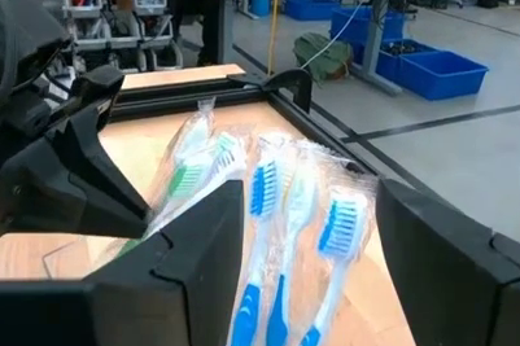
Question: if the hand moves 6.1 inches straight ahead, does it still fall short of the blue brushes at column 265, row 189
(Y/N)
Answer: N.

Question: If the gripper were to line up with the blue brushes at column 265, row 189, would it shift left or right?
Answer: Left.

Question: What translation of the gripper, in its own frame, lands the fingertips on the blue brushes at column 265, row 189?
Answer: Left 0.5 inches, then down 1.6 inches, then forward 3.0 inches.

